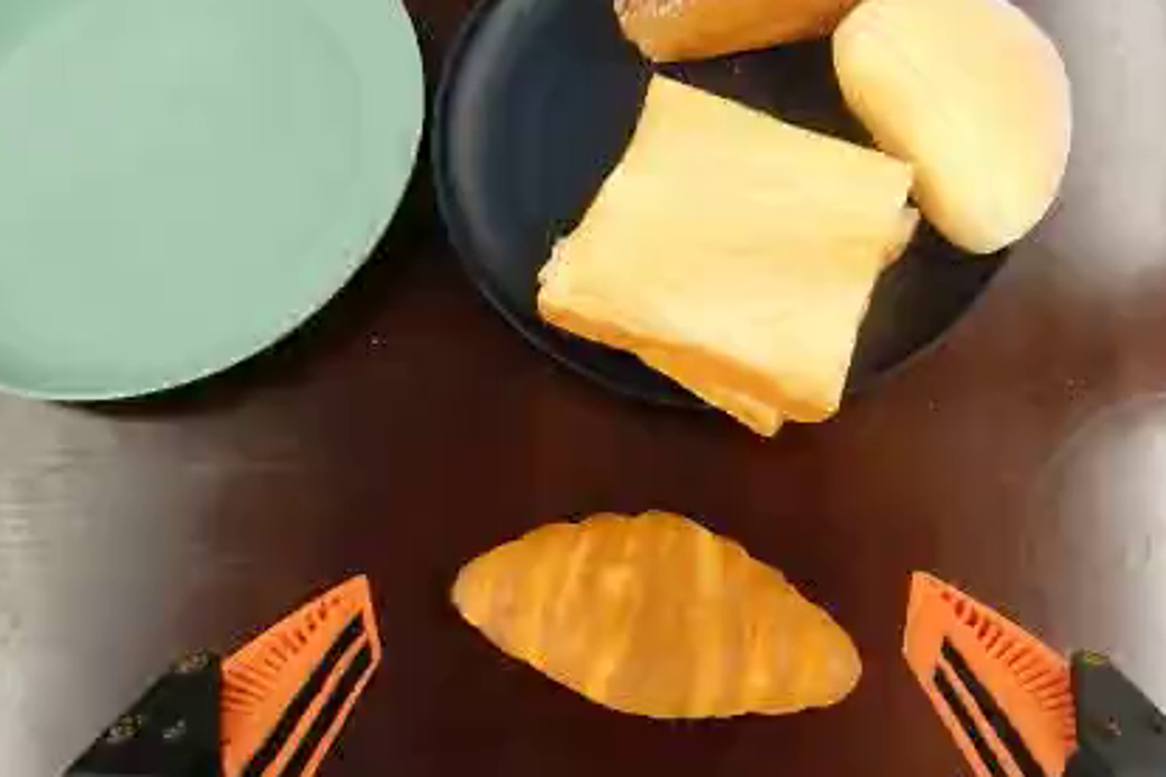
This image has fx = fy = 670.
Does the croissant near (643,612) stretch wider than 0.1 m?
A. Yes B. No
B.
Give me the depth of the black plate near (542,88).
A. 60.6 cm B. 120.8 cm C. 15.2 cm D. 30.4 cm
D.
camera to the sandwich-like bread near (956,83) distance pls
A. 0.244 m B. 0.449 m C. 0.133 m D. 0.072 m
A.
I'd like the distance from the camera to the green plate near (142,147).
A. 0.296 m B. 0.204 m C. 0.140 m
A.
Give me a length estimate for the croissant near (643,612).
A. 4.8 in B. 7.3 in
A.
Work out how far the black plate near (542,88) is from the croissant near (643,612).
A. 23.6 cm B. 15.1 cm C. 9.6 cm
A.
